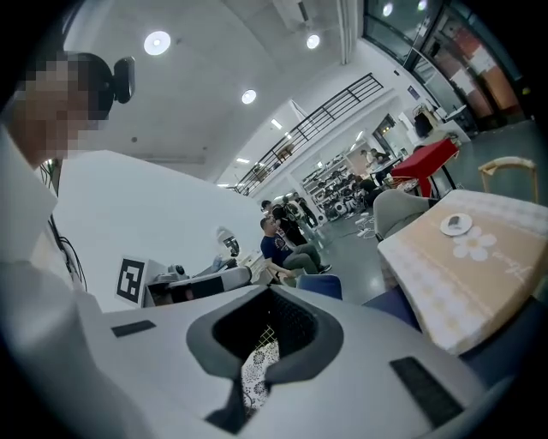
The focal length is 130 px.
> Which of the surface at [364, 202] or the surface at [233, 282] is the shorter distance from the camera?
A: the surface at [233, 282]
B: the surface at [364, 202]
A
> Please compute the straight-line distance between the surface at [364, 202] and the surface at [227, 263].
A: 3.5 metres
B: 6.4 metres
A
> How much is the distance from the surface at [336, 192] to the surface at [251, 134]?
A: 2.1 metres
B: 9.2 metres
C: 4.3 metres
D: 19.4 metres
C
> Is it the surface at [251, 134] or the surface at [228, 249] that's farther from the camera?
A: the surface at [251, 134]
B: the surface at [228, 249]
A
> Which sits further from the lens, the surface at [168, 297] or the surface at [227, 263]?
A: the surface at [168, 297]
B: the surface at [227, 263]
B
